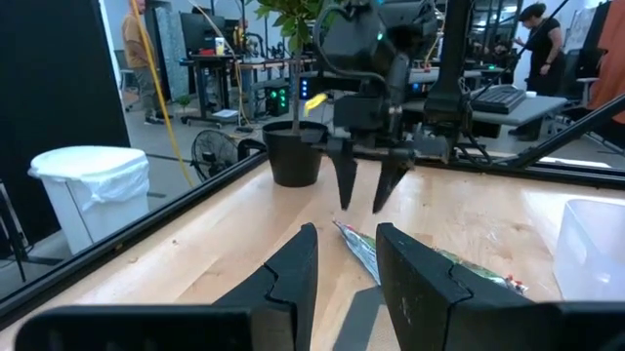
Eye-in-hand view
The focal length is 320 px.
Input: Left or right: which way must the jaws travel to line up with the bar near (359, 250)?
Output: Right.
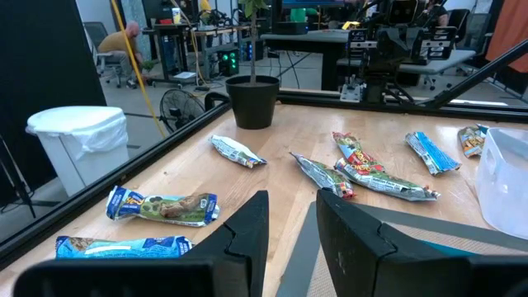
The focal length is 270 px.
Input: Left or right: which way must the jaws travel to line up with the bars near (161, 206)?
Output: Left.
